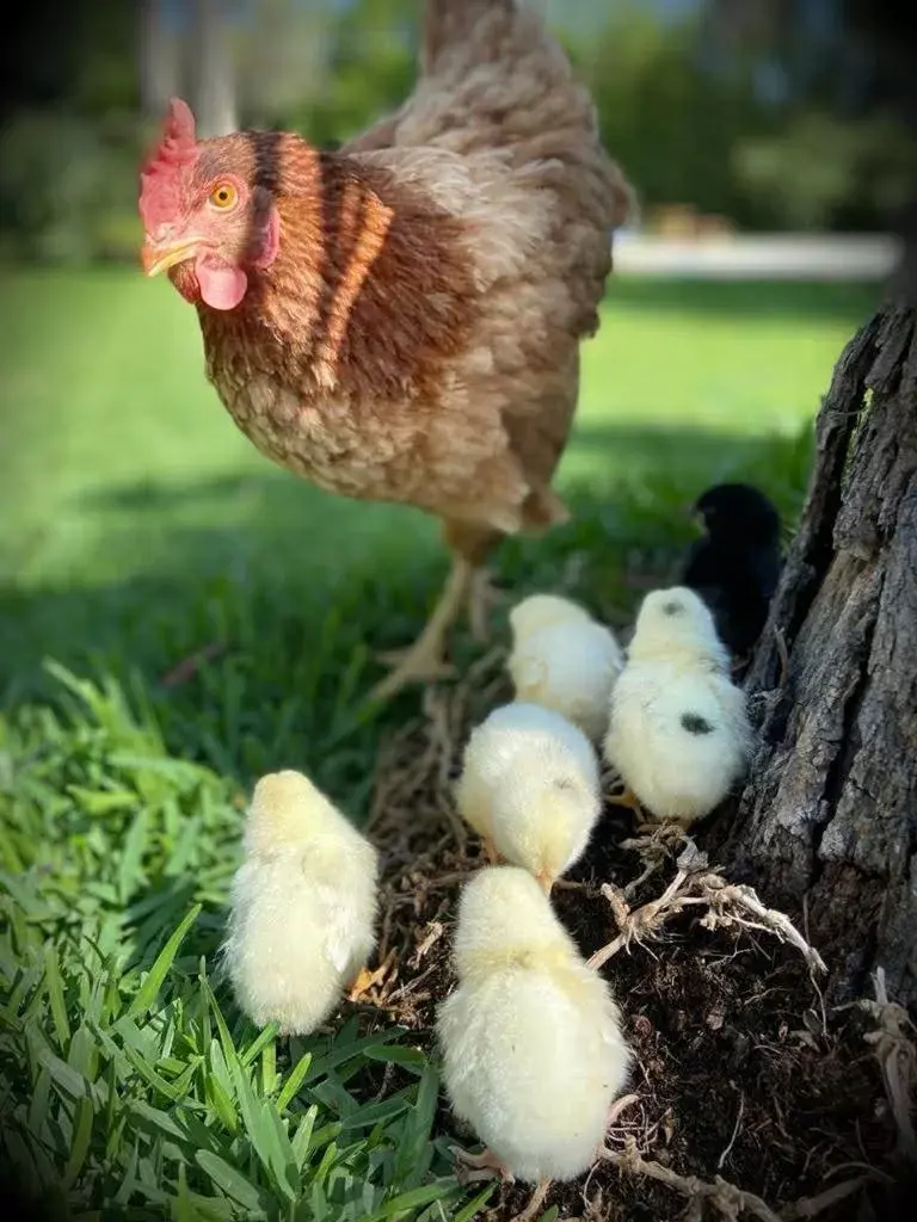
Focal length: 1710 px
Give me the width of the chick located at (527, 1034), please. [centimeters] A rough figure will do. About 5 cm
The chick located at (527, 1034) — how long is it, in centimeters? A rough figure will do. About 9 cm
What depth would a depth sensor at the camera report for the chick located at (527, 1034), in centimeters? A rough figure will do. About 46 cm
